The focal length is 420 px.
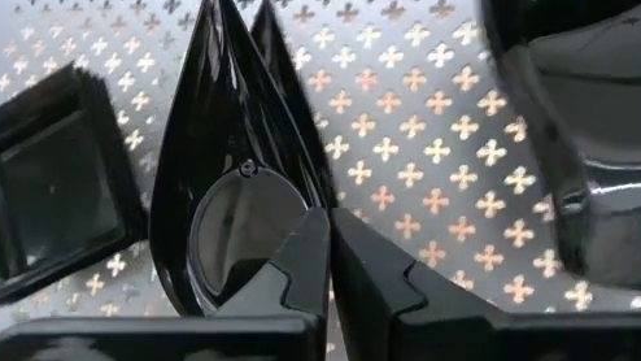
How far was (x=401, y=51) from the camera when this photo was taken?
143 millimetres

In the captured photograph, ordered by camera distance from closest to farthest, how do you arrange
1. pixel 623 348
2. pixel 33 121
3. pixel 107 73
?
1. pixel 623 348
2. pixel 33 121
3. pixel 107 73

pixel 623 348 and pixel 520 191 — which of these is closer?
pixel 623 348

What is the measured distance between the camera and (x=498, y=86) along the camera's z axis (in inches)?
5.31

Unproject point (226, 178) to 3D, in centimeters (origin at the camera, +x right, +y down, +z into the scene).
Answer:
(-2.8, -0.1, 12.5)

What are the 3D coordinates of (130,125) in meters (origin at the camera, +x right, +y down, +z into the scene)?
(-0.075, -0.022, 0.162)

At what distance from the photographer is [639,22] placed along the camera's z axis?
0.120 m

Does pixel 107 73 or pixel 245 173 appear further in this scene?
pixel 107 73

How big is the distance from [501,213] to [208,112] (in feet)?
0.304

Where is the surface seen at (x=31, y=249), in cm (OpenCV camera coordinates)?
(-9.9, 2.4, 14.0)

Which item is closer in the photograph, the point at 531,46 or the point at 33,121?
the point at 531,46

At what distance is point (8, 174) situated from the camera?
0.147 meters

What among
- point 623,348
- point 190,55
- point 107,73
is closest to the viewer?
point 623,348

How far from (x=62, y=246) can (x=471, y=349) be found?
0.139m

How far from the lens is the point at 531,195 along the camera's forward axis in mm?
129

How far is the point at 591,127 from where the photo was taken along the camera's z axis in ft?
0.388

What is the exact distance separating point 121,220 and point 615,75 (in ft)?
0.497

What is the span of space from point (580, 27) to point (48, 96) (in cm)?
17.1

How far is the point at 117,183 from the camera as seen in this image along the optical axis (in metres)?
0.136

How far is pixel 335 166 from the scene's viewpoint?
143 millimetres

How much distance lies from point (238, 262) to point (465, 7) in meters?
0.110

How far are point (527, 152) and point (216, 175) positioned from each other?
0.094 metres

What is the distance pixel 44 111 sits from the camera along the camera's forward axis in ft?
0.470
